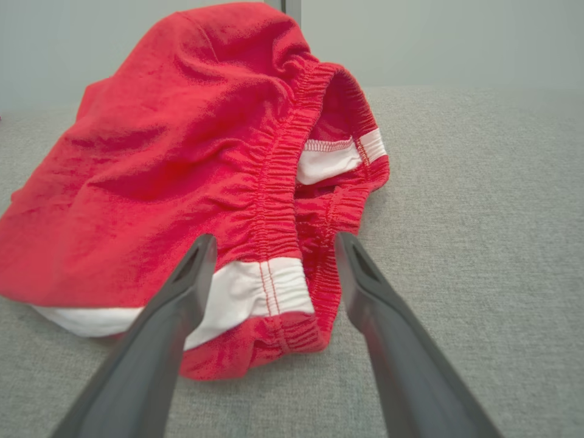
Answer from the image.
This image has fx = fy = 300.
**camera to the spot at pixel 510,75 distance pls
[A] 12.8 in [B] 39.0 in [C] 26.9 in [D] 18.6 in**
[C]

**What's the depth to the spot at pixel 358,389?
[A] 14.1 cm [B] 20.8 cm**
[A]

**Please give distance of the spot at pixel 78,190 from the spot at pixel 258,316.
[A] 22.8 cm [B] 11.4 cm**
[B]

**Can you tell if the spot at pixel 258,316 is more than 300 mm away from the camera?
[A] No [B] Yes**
[A]

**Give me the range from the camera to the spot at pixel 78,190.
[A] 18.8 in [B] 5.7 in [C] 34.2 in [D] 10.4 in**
[B]

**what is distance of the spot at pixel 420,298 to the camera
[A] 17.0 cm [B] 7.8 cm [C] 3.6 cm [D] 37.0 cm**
[A]

